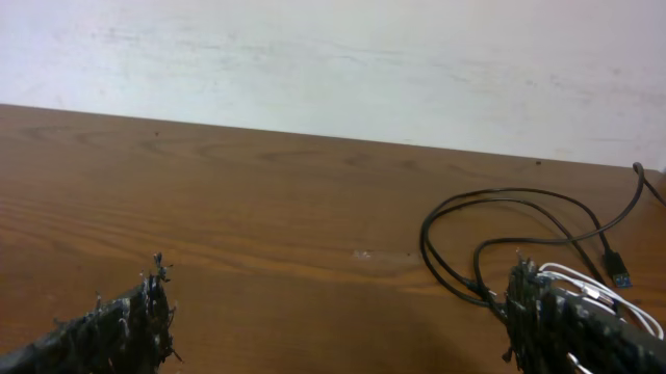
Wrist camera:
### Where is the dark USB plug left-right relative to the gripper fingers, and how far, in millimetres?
right 302 mm

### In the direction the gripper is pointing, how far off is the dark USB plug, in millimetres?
roughly 216 mm

